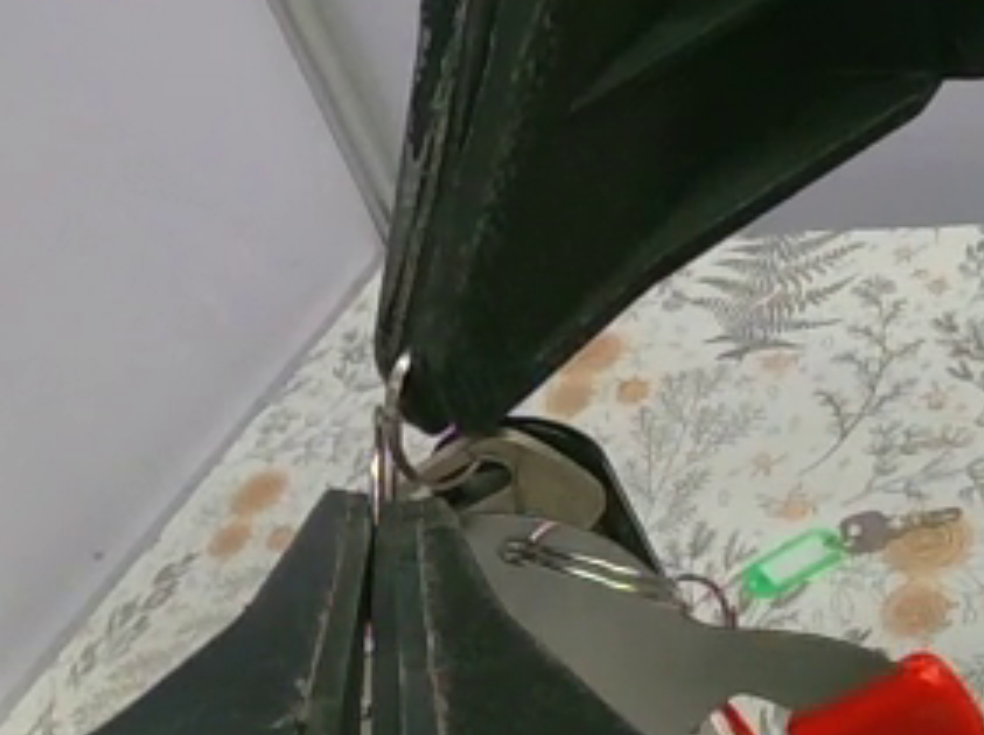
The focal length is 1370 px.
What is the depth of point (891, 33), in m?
0.166
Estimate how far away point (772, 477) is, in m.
0.673
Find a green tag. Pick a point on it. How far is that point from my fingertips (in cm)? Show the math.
Where the fingertips would meet: pixel (366, 528), depth ≈ 14.9 cm
Green tag: pixel (807, 551), depth ≈ 62.5 cm
Ahead = object depth − fingertip depth = 62.5 − 14.9 = 47.6 cm
Right of the fingertips ≈ 19.0 cm
Down from the fingertips ≈ 7.0 cm
Straight-line distance = √(ahead² + right² + down²) = √(47.6² + 19.0² + 7.0²) = 51.7 cm
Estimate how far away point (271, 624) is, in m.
0.102
